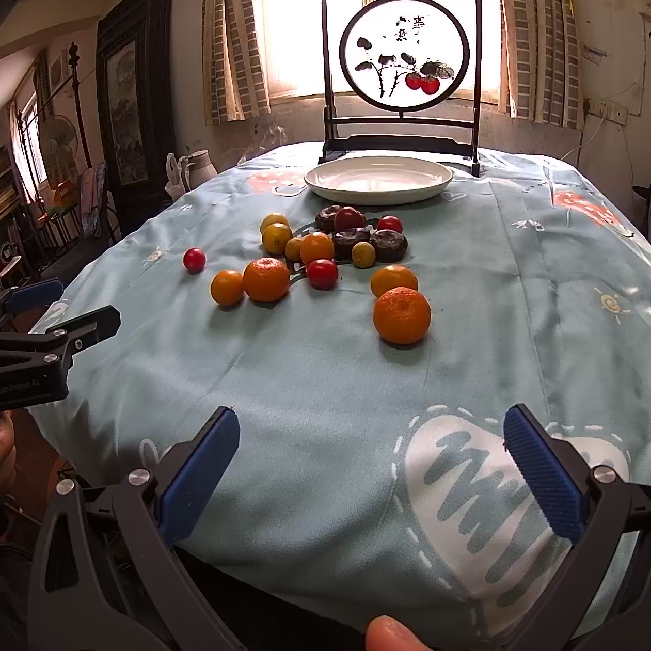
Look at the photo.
How wide does the small orange fruit at (401,315) measure, in cm?
=> About 4.4cm across.
Of the two, the red fruit at (321,273) and the white plate at (361,179), which one is farther back?
=> The white plate is deeper.
how far between the small orange fruit at (401,315) and the red fruit at (321,273)
Answer in cm.
=> The distance is about 10.5cm.
